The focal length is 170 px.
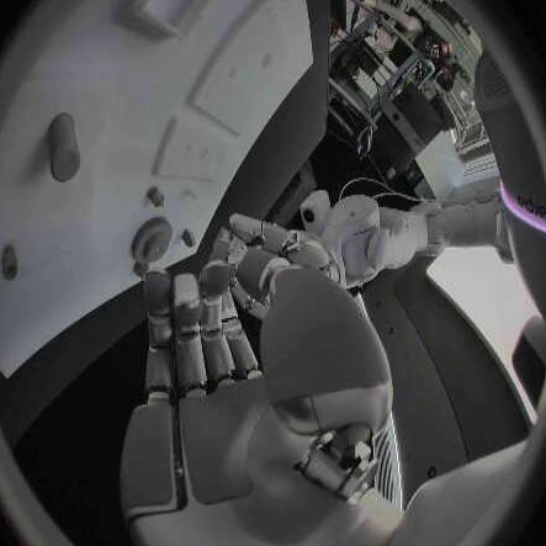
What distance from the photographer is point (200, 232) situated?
313mm

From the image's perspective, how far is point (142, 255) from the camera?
172 millimetres

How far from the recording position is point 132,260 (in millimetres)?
173

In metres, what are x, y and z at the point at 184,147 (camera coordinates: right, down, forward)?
(-0.088, -0.104, 0.135)

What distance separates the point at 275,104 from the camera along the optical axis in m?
0.21

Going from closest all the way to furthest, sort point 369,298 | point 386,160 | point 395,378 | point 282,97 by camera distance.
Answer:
point 282,97
point 386,160
point 395,378
point 369,298

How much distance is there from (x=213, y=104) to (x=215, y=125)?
0.99 inches

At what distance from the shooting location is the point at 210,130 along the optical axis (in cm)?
15.1

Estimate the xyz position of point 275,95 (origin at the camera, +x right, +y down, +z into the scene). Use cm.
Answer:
(0.7, -21.0, 19.2)

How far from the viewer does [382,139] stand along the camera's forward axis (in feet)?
2.88

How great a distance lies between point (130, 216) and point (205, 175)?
0.11 m

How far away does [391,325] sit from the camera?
1.81 metres

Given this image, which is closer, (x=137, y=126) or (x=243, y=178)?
(x=137, y=126)

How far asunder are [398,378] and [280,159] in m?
1.84

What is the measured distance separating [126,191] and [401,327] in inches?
94.04

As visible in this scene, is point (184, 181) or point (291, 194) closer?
point (184, 181)

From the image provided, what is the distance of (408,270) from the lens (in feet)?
6.96

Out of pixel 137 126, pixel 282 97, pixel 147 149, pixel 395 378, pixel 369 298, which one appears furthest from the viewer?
pixel 369 298

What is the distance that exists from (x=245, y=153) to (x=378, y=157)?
1199 millimetres

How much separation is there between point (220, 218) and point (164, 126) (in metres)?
0.25

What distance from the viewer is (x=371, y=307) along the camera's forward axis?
241.2cm

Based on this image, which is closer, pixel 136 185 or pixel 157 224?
pixel 136 185

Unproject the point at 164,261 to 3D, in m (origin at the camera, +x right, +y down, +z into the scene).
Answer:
(-0.193, -0.017, 0.255)
